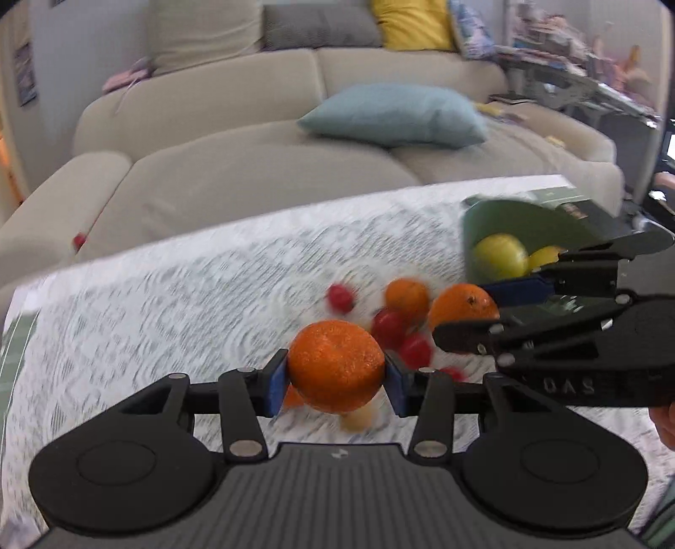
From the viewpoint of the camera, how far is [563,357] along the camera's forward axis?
3.61 inches

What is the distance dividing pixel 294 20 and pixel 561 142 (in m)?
1.11

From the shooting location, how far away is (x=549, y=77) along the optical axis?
111.1 centimetres

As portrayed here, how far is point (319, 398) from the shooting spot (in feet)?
0.43

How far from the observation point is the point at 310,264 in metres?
0.38

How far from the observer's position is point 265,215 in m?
0.47

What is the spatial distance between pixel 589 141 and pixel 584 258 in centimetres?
117.0

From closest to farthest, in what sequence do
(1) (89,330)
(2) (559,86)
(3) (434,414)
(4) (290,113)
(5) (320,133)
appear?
(3) (434,414), (1) (89,330), (5) (320,133), (4) (290,113), (2) (559,86)

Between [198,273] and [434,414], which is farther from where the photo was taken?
[198,273]

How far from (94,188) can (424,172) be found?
0.84m

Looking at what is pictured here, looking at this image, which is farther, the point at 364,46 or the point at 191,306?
the point at 364,46

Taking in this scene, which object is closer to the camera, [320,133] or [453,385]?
[453,385]

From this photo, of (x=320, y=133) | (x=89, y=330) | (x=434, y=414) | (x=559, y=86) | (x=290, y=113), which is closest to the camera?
(x=434, y=414)

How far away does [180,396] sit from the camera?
0.260 ft

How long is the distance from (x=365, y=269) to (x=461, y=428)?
0.685ft

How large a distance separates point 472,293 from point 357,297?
170 millimetres

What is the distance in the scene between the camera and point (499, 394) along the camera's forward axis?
0.278ft

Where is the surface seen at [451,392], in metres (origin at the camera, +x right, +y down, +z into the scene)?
(0.035, 0.035, 0.091)

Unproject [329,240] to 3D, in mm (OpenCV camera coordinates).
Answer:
(-13, -55, 414)

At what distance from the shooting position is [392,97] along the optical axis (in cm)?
66.6

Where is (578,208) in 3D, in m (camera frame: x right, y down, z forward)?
(0.460, -0.142, 0.465)

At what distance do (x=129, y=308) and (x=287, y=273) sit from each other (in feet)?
0.69

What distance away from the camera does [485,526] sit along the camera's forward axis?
0.114ft
